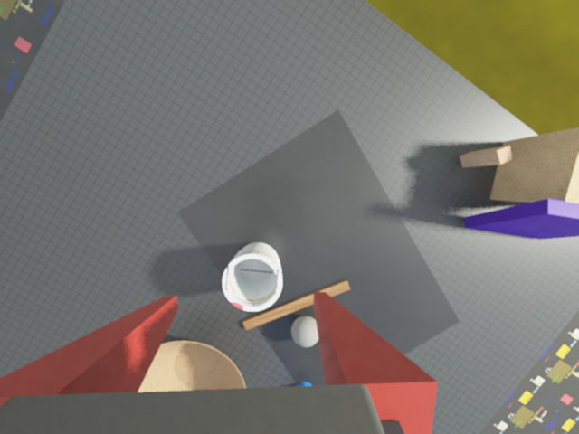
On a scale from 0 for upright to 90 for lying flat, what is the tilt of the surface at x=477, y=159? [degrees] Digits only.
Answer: 0
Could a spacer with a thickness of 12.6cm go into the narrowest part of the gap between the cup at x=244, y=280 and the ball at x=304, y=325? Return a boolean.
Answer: False
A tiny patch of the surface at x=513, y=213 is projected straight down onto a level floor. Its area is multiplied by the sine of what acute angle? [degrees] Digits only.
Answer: 0
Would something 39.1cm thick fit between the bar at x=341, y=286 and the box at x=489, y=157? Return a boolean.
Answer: False
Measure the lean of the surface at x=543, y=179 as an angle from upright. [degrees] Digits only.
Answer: 0
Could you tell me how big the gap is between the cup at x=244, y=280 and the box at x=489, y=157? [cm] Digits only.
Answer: 28.0
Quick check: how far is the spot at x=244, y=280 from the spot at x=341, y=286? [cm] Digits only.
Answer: 13.6
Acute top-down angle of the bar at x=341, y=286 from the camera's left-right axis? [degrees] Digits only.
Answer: 22
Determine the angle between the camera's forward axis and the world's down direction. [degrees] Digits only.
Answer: 8
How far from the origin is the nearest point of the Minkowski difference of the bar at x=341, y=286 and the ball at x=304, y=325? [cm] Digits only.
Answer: 1.0
